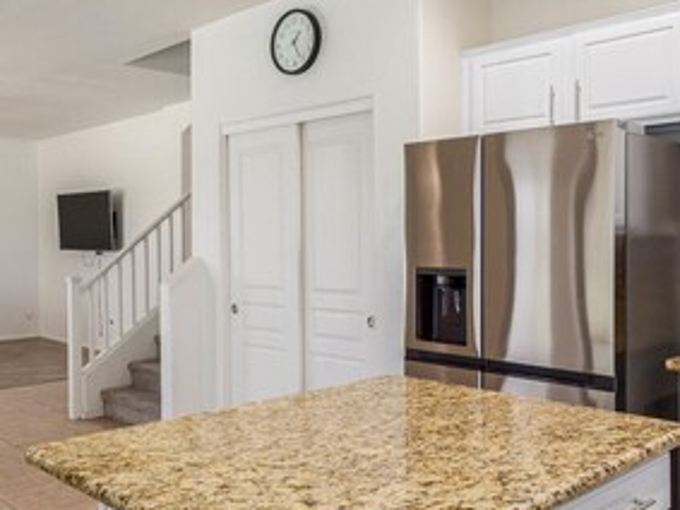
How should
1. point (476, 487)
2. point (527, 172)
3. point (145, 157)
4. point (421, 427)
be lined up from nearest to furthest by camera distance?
point (476, 487)
point (421, 427)
point (527, 172)
point (145, 157)

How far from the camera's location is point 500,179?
307cm

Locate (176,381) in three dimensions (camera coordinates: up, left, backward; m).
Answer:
(-0.79, 1.03, -4.53)

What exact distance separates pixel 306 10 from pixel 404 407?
2.60 metres

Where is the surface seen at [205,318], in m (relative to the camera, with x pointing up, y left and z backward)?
(-0.41, 0.87, -4.64)

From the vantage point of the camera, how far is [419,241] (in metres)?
3.33

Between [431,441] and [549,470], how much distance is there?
27 centimetres

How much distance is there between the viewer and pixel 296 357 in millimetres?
4189

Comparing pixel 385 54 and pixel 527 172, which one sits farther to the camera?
pixel 385 54

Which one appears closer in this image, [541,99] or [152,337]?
[541,99]

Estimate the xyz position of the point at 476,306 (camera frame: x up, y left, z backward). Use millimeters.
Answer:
(-210, -541, -3146)

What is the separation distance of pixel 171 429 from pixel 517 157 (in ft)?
6.05

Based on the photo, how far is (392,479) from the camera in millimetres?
1453

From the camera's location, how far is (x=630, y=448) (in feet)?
5.61

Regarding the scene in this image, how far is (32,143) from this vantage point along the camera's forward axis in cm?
950

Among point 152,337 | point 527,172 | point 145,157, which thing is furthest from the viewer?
point 145,157

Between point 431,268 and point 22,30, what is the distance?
3063mm

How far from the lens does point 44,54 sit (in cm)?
507

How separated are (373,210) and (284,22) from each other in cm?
119

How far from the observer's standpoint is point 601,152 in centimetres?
279

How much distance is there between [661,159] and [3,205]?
8347 millimetres

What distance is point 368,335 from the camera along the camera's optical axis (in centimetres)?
386
